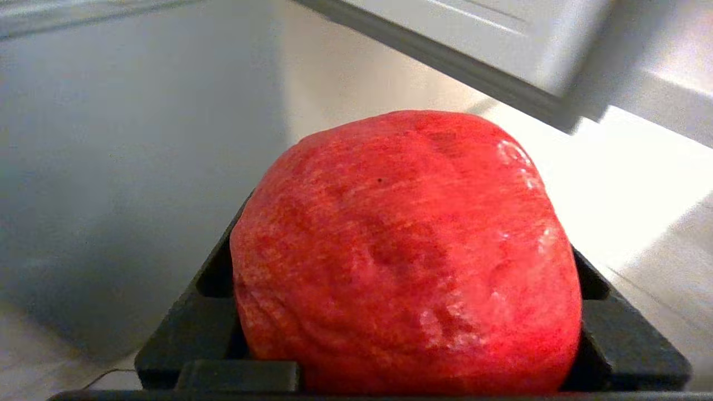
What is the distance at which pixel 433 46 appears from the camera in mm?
378

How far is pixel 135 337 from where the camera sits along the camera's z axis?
34.48 inches

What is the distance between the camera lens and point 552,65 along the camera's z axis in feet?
1.05
